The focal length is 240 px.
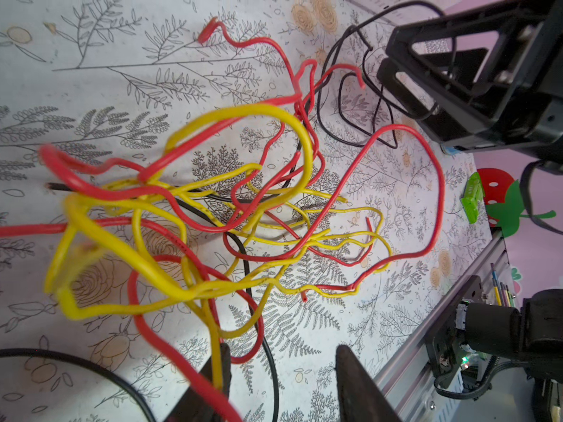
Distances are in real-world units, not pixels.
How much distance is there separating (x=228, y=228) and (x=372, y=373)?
0.700 ft

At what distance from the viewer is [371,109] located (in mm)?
301

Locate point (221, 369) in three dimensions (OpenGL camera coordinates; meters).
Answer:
(-0.020, -0.049, -0.076)

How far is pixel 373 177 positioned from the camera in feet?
0.93

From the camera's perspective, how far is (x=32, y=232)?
117 mm

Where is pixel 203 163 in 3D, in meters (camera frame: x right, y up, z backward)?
(-0.056, 0.031, -0.170)

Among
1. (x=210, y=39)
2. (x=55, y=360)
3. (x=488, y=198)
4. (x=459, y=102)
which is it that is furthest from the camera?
(x=488, y=198)

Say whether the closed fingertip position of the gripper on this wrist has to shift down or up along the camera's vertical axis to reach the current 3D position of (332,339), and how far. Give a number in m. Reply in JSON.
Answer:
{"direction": "down", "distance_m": 0.057}

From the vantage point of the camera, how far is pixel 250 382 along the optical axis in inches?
6.52

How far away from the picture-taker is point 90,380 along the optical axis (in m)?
0.12

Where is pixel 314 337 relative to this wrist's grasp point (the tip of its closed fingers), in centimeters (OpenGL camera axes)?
(2.9, -4.9, -11.1)

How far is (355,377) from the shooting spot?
0.07 metres

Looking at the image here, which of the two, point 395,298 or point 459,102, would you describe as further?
point 395,298

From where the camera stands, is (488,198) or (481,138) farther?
(488,198)

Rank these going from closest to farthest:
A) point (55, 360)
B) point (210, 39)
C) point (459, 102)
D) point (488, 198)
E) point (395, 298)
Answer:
point (55, 360) < point (459, 102) < point (210, 39) < point (395, 298) < point (488, 198)

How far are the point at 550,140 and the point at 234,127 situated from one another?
0.639 ft

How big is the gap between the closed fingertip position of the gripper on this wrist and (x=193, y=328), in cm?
8.4

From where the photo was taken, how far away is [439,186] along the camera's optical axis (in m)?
0.29

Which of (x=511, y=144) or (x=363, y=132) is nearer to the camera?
(x=511, y=144)

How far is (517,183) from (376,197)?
0.44 meters

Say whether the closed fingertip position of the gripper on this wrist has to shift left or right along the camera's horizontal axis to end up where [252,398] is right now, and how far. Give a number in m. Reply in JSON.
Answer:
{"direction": "left", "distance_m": 0.021}

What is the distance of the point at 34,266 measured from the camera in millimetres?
116

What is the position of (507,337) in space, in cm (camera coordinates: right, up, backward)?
(28.3, -14.8, -28.6)

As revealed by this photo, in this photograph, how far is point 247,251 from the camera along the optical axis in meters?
0.18

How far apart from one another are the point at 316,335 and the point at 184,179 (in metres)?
0.16

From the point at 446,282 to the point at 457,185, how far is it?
17.7cm

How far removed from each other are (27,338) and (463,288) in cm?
49.6
